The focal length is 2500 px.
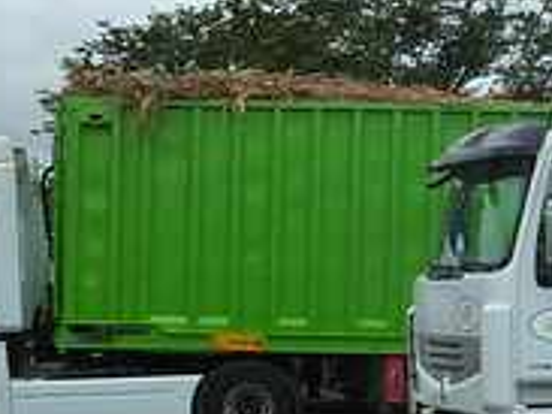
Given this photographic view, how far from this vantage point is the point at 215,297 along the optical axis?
21.3 metres

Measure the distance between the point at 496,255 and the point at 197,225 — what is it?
9579 millimetres

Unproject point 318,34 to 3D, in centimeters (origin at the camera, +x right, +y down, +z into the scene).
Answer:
(79, -321, 4715)

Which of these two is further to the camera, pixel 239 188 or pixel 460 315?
pixel 239 188

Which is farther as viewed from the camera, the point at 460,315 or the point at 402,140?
the point at 402,140

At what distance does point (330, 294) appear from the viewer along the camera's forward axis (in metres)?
21.2

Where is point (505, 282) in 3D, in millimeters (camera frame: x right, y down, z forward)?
(1059, 351, 11645)

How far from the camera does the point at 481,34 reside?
158 ft

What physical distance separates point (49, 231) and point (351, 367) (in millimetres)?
2806

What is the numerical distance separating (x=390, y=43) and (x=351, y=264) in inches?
1045

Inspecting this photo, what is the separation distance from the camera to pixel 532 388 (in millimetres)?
11613

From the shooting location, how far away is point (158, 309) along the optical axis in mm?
21220

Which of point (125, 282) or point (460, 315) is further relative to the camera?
point (125, 282)

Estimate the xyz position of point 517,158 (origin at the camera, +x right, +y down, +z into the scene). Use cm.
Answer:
(114, -23, 1186)

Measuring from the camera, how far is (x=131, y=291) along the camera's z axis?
21.2m

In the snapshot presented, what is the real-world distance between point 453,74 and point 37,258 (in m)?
27.1

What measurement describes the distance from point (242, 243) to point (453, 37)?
27407 millimetres

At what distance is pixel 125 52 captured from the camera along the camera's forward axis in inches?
1955

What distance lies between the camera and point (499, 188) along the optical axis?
39.3 ft

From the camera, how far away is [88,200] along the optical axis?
21220 mm

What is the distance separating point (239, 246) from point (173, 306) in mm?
741
